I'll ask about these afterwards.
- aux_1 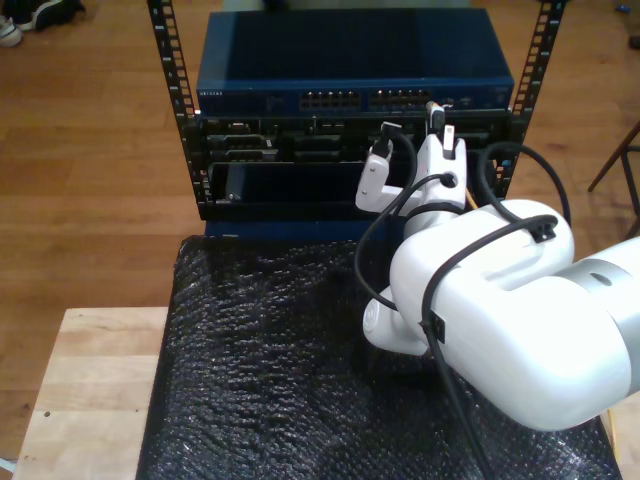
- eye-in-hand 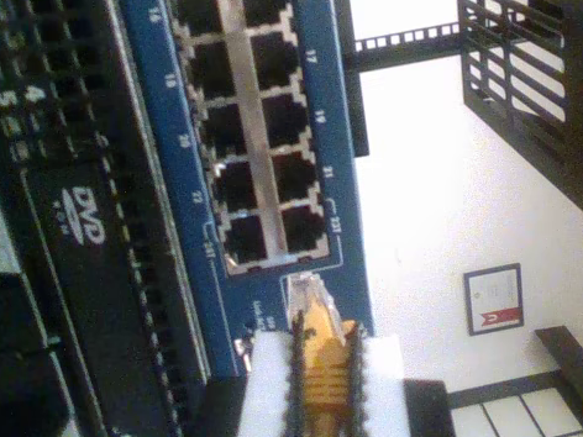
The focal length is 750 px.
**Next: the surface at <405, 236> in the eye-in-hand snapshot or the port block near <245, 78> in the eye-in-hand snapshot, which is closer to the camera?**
the port block near <245, 78> in the eye-in-hand snapshot

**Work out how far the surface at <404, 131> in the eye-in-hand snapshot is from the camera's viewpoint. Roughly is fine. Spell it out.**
two hundred eighty centimetres

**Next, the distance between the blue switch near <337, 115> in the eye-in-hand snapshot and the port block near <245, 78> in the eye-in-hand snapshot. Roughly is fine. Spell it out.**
two centimetres

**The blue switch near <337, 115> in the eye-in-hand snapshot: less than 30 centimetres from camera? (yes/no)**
yes

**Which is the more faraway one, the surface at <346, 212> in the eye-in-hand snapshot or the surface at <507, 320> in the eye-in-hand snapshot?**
the surface at <507, 320> in the eye-in-hand snapshot

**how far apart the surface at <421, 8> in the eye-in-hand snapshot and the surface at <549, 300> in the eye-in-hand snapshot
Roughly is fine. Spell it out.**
one hundred fifty-four centimetres

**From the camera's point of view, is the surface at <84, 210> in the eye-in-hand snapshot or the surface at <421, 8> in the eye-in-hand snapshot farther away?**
the surface at <421, 8> in the eye-in-hand snapshot

